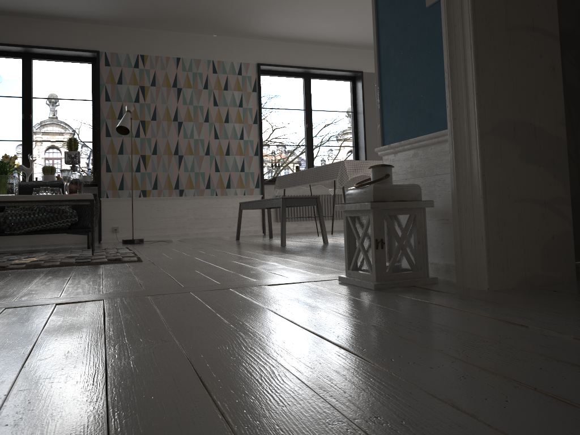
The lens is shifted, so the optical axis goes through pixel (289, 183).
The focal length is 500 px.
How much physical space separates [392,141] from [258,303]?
3.57ft

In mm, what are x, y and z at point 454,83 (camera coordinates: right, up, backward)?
(615, 373, -1873)

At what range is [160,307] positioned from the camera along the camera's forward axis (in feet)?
5.42

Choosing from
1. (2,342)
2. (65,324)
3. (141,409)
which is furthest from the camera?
(65,324)

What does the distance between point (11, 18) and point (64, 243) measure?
3.04m

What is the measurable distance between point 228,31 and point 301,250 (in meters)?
4.48

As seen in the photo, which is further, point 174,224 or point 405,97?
point 174,224

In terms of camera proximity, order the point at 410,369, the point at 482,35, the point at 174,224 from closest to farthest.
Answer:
the point at 410,369, the point at 482,35, the point at 174,224

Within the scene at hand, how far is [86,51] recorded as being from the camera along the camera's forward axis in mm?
6816

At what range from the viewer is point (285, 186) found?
6211mm

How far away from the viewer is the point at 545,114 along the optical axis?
6.21ft

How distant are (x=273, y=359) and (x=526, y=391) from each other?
463 mm

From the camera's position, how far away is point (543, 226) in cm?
185

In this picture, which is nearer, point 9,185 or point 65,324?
point 65,324

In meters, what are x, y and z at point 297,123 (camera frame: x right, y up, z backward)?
(0.59, 4.93, -41.52)

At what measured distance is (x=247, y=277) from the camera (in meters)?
2.37

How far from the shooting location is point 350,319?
135 cm

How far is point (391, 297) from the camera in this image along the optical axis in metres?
1.68

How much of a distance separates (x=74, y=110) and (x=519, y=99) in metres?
37.6

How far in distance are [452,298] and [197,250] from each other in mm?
3124

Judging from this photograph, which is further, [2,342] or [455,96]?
[455,96]

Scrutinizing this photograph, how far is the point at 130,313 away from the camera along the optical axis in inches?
61.0

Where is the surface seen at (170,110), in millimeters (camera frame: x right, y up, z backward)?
(-1712, 1049, -7194)
